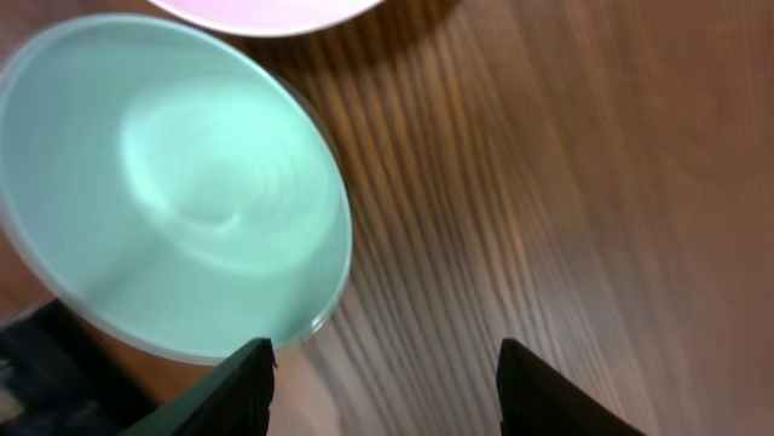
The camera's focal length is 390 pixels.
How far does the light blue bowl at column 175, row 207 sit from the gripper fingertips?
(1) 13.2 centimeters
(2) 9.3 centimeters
(1) 13.2 centimeters

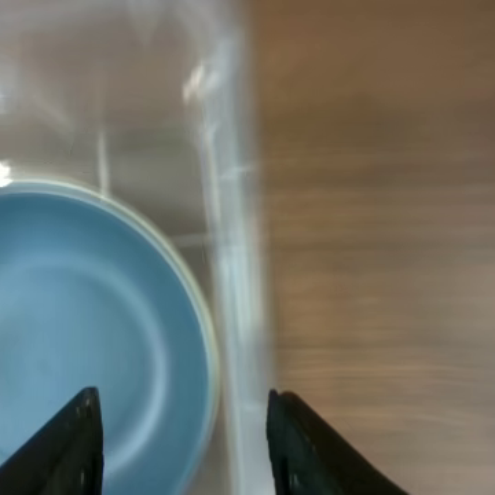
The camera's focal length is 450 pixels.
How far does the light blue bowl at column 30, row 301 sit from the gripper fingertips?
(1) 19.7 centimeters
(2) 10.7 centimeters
(1) 19.7 centimeters

